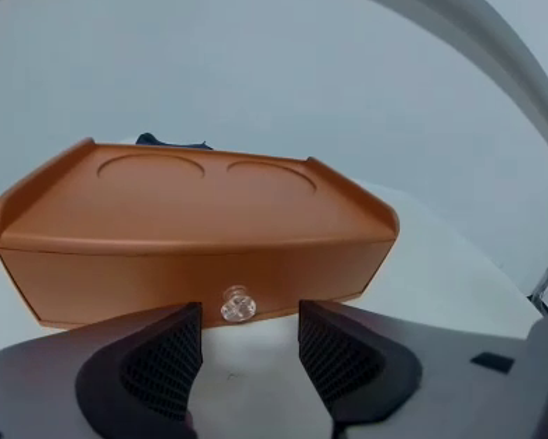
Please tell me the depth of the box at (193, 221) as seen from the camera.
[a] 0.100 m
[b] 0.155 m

a

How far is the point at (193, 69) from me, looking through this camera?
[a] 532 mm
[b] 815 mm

a

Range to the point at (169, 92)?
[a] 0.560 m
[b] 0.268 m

a

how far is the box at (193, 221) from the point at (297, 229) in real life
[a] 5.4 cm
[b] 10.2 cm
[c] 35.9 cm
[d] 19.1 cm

a

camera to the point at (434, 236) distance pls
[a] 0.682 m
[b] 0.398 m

b

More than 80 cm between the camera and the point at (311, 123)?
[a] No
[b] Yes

a

